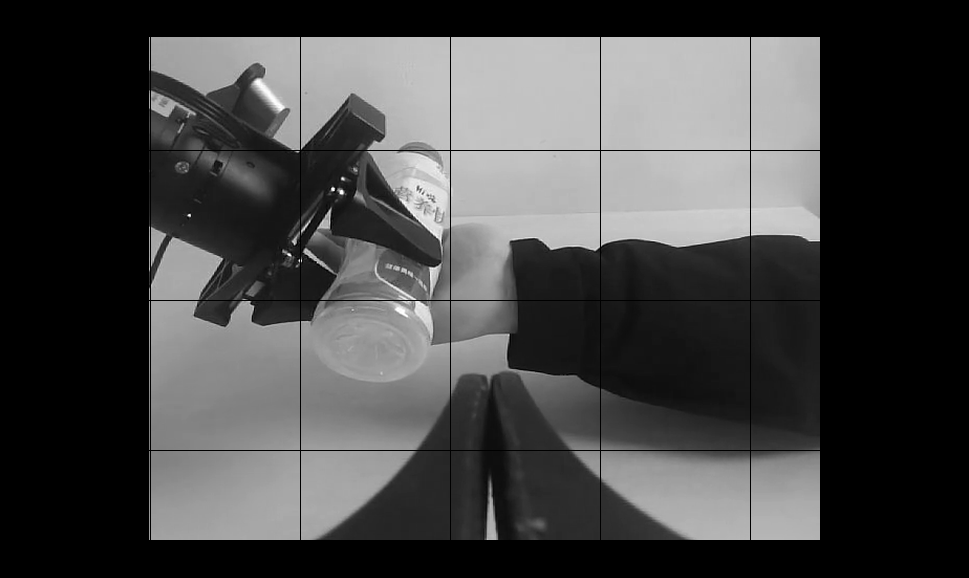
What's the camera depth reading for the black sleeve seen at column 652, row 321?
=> Approx. 316 millimeters.
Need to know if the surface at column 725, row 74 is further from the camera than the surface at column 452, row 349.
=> Yes.
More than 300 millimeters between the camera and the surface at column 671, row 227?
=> Yes.
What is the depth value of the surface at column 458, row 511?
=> Approx. 66 millimeters.
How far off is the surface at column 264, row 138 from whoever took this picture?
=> Approx. 256 millimeters.
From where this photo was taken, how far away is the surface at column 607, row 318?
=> Approx. 319 millimeters.
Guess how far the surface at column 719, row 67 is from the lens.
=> Approx. 608 millimeters.
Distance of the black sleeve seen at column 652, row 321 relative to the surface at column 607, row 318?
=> Approx. 27 millimeters.
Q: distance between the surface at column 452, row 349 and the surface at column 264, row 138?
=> Approx. 258 millimeters.
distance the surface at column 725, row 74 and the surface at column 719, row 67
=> Approx. 11 millimeters.
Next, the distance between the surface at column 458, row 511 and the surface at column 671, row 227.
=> Approx. 651 millimeters.
